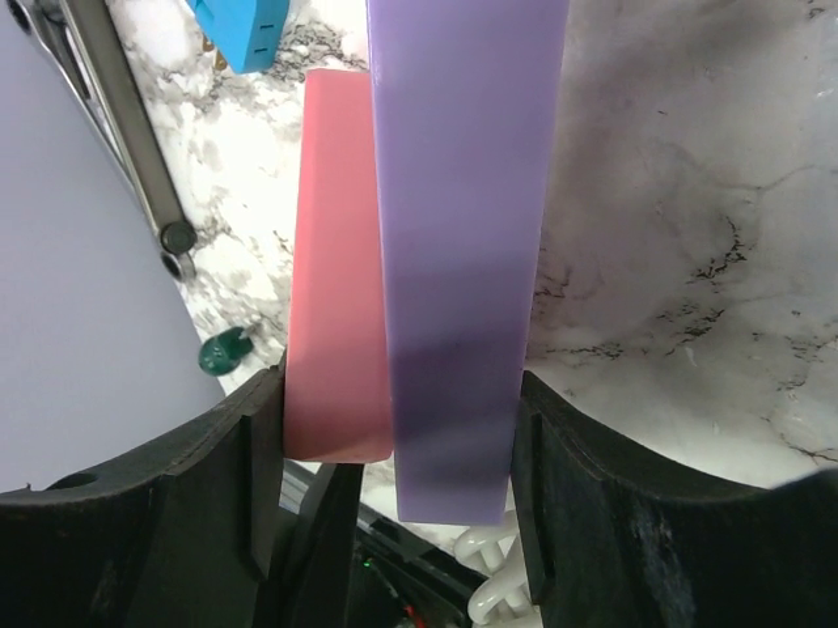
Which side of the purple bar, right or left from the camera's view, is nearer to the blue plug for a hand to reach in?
left
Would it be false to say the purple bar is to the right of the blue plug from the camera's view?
no
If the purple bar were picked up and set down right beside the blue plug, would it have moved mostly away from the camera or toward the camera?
away from the camera
